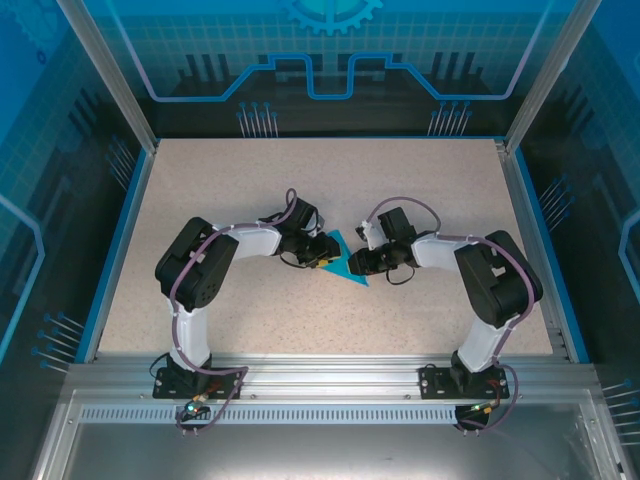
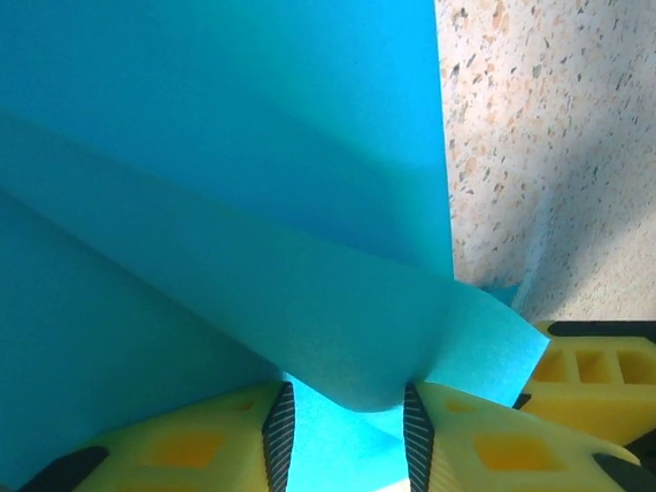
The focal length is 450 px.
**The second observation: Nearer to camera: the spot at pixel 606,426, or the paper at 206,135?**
The closer one is the paper at 206,135.

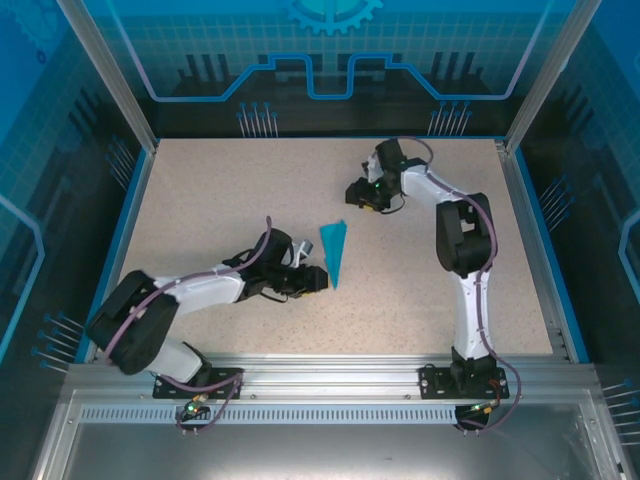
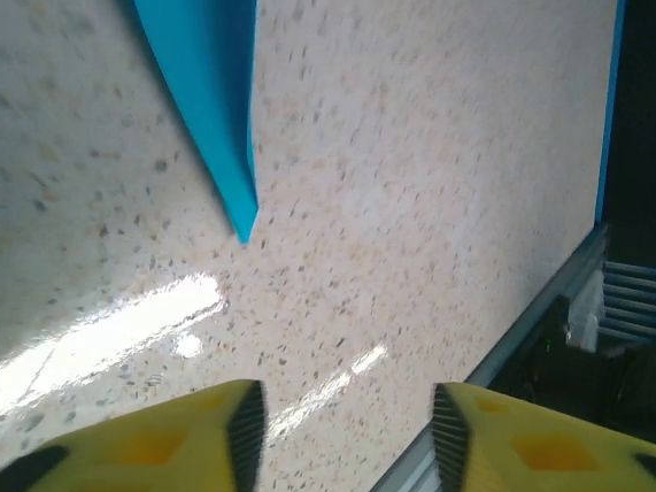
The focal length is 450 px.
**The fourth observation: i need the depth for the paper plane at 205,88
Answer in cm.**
12.7 cm.

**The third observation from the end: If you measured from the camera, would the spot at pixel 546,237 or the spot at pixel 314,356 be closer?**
The spot at pixel 314,356.

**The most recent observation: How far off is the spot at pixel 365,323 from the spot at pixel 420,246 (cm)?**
approx 5.5 cm

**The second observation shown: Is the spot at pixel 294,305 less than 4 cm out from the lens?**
No

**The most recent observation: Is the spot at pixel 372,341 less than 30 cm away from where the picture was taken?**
Yes

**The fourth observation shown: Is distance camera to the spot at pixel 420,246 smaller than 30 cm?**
Yes

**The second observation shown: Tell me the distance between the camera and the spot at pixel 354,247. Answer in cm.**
That's 9.0 cm.

